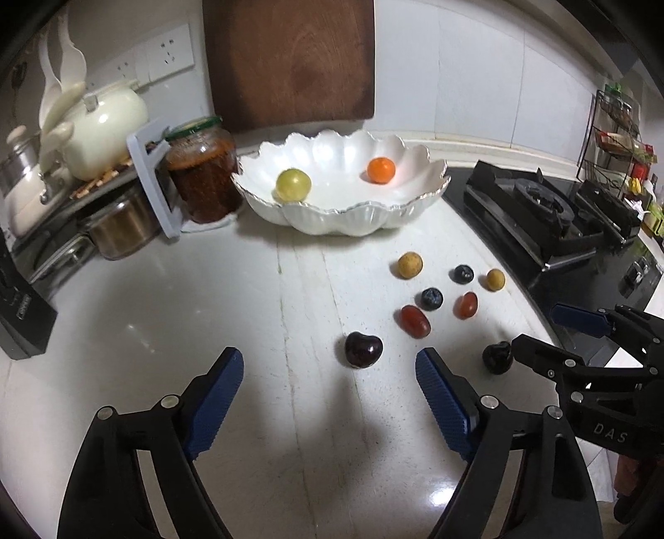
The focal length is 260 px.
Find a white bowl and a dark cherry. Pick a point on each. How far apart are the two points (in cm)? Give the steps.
White bowl: at (340, 161), depth ≈ 41.4 cm
Dark cherry: at (363, 350), depth ≈ 17.9 cm
Offset across the image ≈ 26.1 cm
Depth offset = 41.4 - 17.9 = 23.5 cm
Total distance = sqrt(offset across the image^2 + depth offset^2) = sqrt(26.1^2 + 23.5^2) = 35.1 cm
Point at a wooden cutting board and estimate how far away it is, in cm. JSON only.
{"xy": [275, 66], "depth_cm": 28.6}
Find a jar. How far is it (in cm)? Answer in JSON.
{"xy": [201, 161], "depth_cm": 26.5}
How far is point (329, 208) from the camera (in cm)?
33.2
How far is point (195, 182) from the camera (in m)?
0.28
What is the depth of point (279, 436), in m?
0.16
